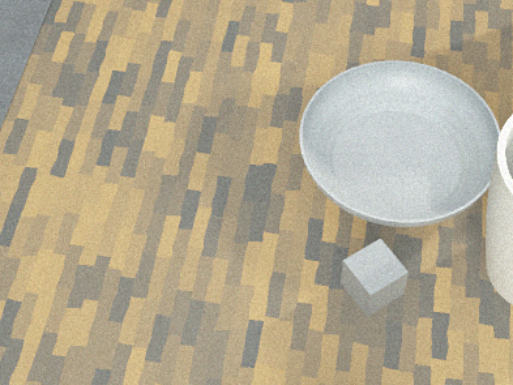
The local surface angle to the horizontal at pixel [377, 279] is 1°.
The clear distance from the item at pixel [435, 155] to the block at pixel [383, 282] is 0.013 m.
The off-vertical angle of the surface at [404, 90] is 48°.
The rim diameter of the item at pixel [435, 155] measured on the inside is 0.131 m.
